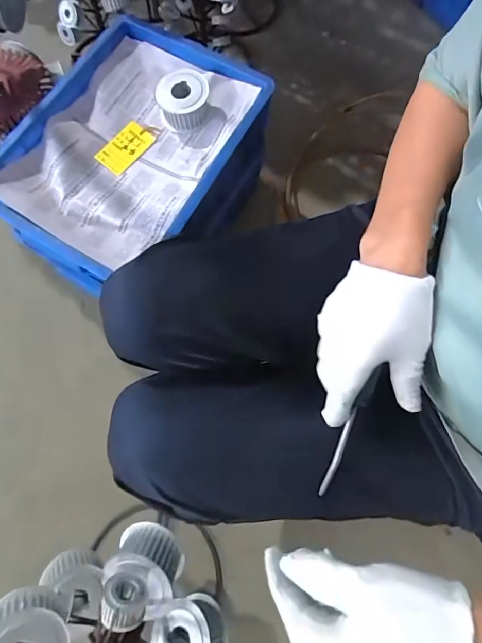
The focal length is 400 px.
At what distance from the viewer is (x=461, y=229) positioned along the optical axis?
31.7 centimetres

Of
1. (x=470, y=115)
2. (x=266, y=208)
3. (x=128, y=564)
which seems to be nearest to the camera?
(x=470, y=115)

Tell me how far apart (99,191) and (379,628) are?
0.576 metres

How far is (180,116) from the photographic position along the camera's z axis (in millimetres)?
590

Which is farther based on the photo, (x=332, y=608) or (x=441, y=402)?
(x=441, y=402)

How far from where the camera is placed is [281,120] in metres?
0.815

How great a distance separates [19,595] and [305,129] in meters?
0.896

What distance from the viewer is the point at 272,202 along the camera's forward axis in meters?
0.882

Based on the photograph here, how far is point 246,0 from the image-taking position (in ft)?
3.013

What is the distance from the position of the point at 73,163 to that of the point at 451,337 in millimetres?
556

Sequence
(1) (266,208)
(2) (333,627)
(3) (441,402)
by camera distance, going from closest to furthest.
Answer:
1. (2) (333,627)
2. (3) (441,402)
3. (1) (266,208)

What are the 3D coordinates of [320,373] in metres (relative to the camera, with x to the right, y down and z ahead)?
(0.074, 0.046, 0.388)

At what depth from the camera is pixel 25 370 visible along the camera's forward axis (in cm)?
78.2

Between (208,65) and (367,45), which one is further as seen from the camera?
(367,45)

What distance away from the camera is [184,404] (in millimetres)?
413

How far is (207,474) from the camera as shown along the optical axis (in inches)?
15.92

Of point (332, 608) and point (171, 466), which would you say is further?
point (171, 466)

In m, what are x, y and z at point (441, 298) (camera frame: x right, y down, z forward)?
(0.166, -0.022, 0.338)

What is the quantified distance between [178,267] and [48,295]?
0.489 metres

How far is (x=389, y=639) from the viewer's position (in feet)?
0.901

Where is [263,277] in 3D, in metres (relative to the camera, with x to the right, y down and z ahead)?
(0.023, -0.049, 0.421)

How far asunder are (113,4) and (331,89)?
0.546m

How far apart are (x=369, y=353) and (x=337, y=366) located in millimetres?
36
